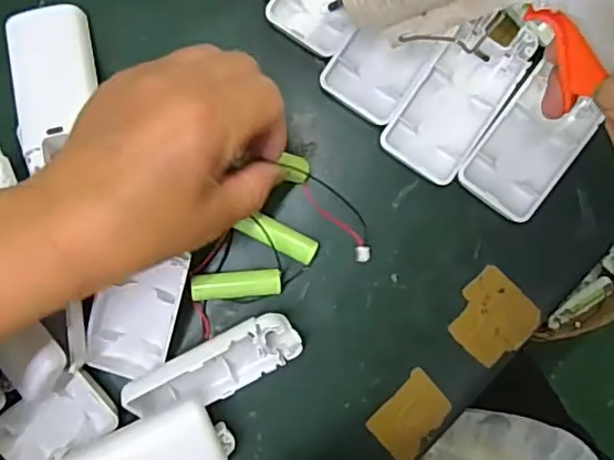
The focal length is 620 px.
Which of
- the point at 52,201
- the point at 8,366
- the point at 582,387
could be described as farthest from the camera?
the point at 582,387

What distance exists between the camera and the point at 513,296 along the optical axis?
1.154 feet

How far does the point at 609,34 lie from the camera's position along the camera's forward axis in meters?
0.249

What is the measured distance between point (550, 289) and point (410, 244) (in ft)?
0.266

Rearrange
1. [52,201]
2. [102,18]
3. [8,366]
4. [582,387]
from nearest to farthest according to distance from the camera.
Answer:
[52,201] → [8,366] → [102,18] → [582,387]

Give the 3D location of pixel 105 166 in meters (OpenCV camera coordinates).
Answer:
(-0.079, -0.025, 0.242)

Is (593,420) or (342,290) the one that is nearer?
(342,290)

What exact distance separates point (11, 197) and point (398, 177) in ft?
0.652

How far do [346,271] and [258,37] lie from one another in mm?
143

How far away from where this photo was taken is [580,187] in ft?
1.157

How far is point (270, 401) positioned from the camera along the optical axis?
0.360 m

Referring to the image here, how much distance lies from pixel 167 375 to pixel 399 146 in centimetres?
17.5

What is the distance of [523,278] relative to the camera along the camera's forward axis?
0.353m

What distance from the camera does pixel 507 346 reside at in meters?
0.351

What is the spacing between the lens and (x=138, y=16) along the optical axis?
13.97 inches

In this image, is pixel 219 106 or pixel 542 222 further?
pixel 542 222

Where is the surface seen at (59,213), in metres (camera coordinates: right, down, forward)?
(-0.095, -0.006, 0.235)

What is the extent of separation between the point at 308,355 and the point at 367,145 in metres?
0.125

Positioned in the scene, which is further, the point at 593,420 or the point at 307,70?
the point at 593,420

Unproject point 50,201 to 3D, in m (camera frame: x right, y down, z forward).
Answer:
(-0.100, -0.011, 0.238)

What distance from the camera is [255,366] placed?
13.88 inches

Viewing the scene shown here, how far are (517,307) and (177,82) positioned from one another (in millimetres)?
223

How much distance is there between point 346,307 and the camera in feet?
1.176
